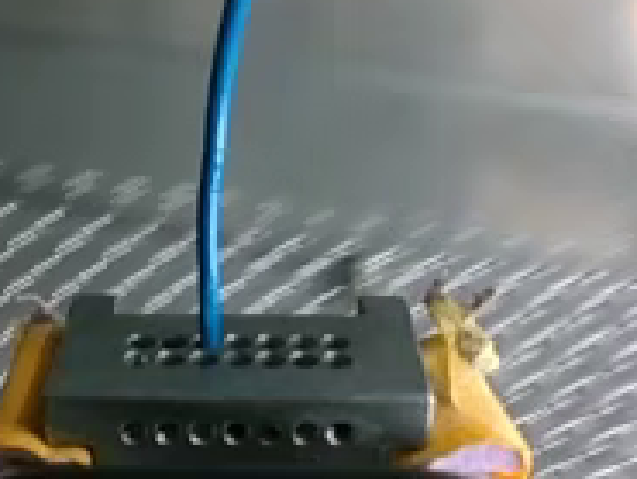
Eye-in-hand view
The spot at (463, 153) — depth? 420 mm, roughly.
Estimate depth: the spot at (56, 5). Estimated at 398 mm.
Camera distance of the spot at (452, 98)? 414 mm, roughly.
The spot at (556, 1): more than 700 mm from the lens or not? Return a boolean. False
